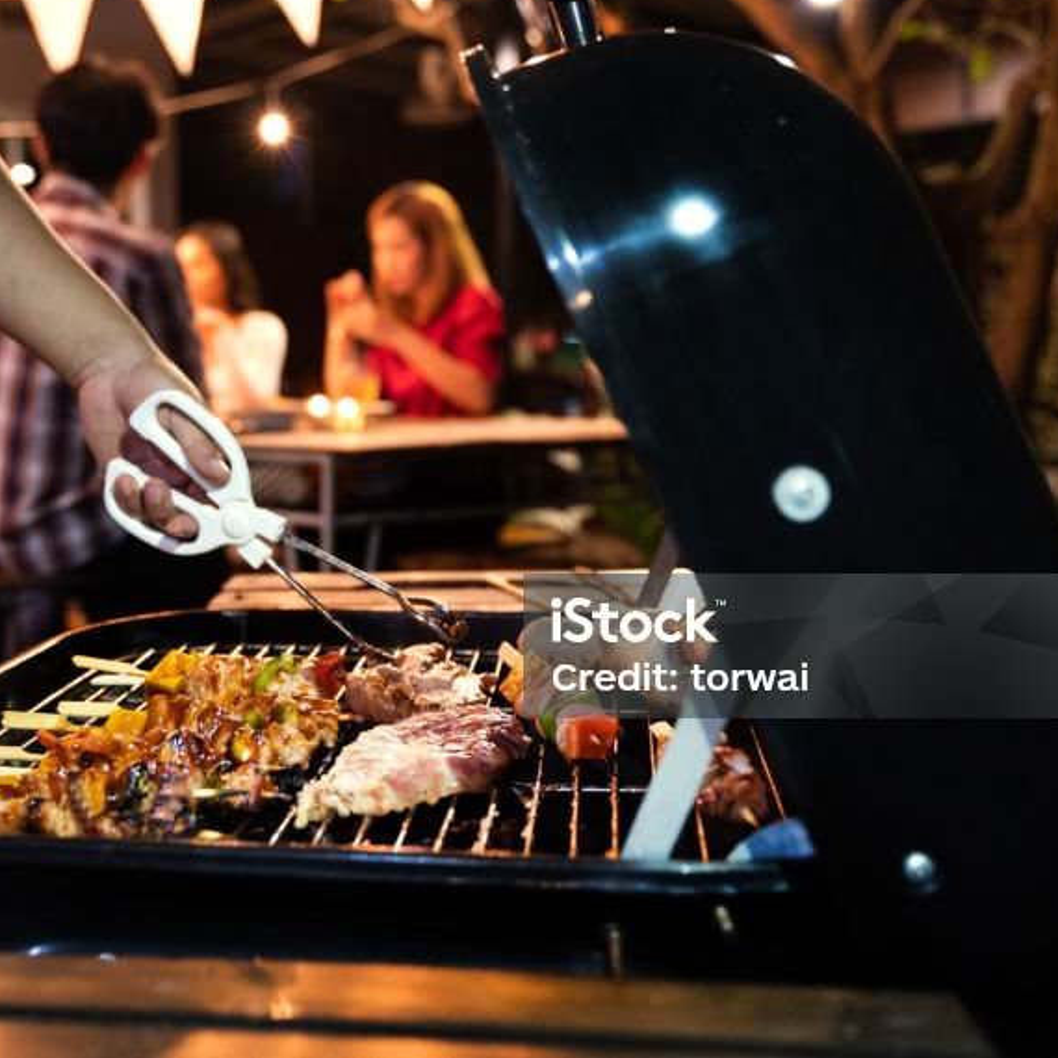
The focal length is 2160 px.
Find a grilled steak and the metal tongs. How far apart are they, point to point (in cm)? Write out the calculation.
Grilled steak: pixel (416, 763), depth ≈ 114.0 cm
Metal tongs: pixel (247, 520), depth ≈ 120.1 cm
Difference in the image plane ≈ 15.6 cm
Depth difference = 120.1 - 114.0 = 6.1 cm
Distance = √(difference in the image plane² + depth difference²) = √(15.6² + 6.1²) = 16.8 cm
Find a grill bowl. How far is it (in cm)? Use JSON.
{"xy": [294, 871], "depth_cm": 96.0}
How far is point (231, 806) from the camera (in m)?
1.154
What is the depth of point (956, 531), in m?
0.901
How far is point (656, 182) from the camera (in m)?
0.902
